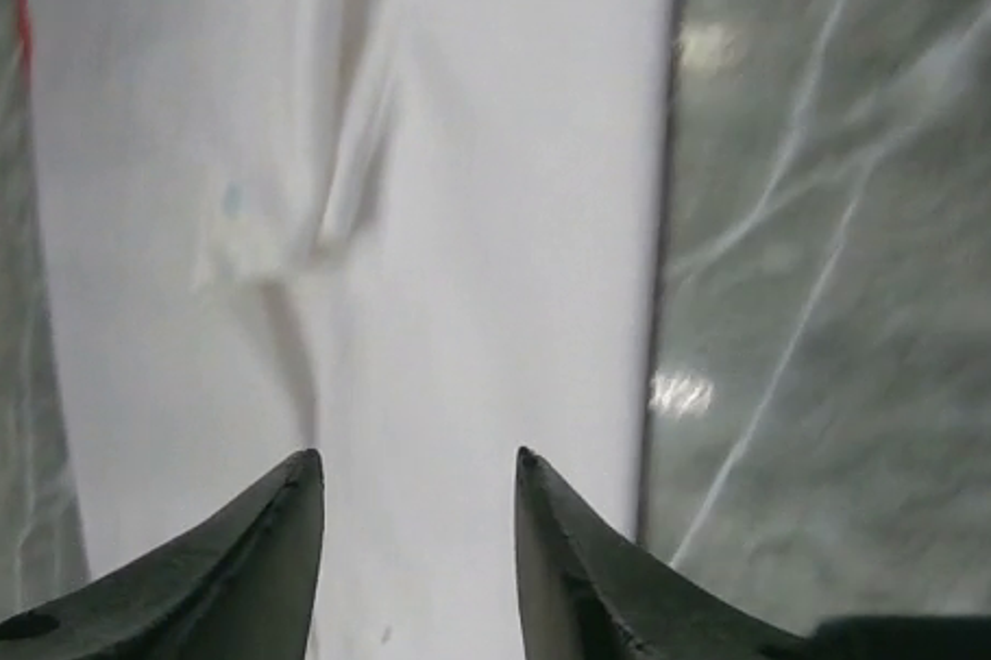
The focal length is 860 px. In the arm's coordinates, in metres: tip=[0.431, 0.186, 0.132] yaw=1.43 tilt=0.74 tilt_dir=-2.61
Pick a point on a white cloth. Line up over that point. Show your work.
White cloth: pixel (401, 49)
Where the gripper would land: (633, 317)
Gap right in the image ≈ -0.076 m
Gap up in the image ≈ 0.075 m
Image right, in the arm's axes = (cos(yaw), sin(yaw)) = (cos(1.43), sin(1.43)) = (0.140, 0.990)
Image up, in the arm's axes = (-sin(yaw), cos(yaw)) = (-0.990, 0.140)
Move = gap right · image right + gap up · image up = -0.076 · (0.140, 0.990) + 0.075 · (-0.990, 0.140) = (-0.085, -0.065) m
Goal = tip + move = (0.431, 0.186) + (-0.085, -0.065) = (0.346, 0.121) m
Distance to move = √((-0.085)² + (-0.065)²) = 0.107 m
Already lined up (within 0.02 m)? 0.107 ≥ 0.02, so no
